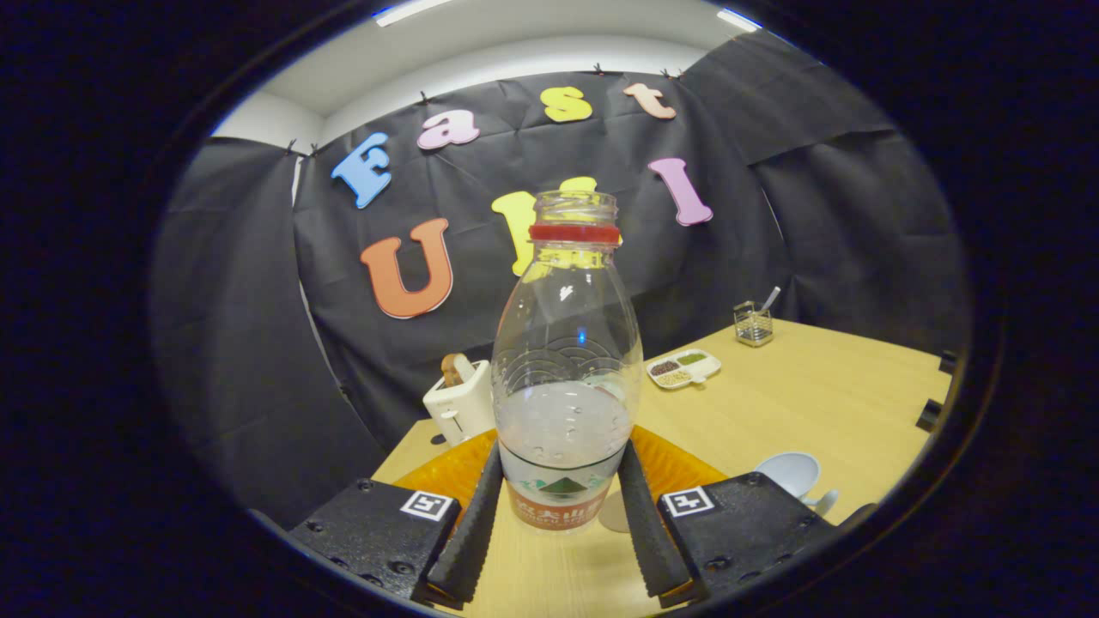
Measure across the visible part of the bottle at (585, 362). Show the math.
Actual span ~ 5.4 cm
Endpoints: (493, 353), (641, 368)
Span in the image = sqrt((641 - 493)**2 + (368 - 353)**2) = 149 px
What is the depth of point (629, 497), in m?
0.085
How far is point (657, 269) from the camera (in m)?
0.736
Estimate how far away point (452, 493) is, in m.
0.079
